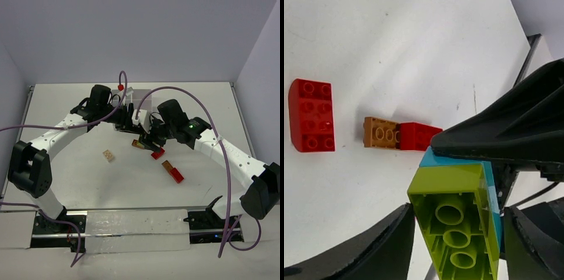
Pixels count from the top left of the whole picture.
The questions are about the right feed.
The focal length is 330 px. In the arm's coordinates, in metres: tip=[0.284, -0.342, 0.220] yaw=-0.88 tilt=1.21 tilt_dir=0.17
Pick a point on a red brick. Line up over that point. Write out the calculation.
Red brick: pixel (312, 114)
Spot straight below the gripper: (454, 210)
Offset right in the image ≈ 0.023 m (measured in the arm's xy plane; from this camera angle, the point appears left of the landing spot)
Offset up in the image ≈ 0.076 m
Image right, in the arm's axes = (cos(yaw), sin(yaw)) = (cos(-0.88), sin(-0.88)) = (0.637, -0.771)
Image up, in the arm's axes = (-sin(yaw), cos(yaw)) = (0.771, 0.637)
Move = offset right × image right + offset up × image up = 0.023 × (0.637, -0.771) + 0.076 × (0.771, 0.637) = (0.073, 0.031) m
New position = tip + move = (0.284, -0.342) + (0.073, 0.031) = (0.357, -0.311) m
Distance to move = √(0.073² + 0.031²) = 0.079 m
Lined up to begin with (within 0.02 m)? 0.079 ≥ 0.02, so no
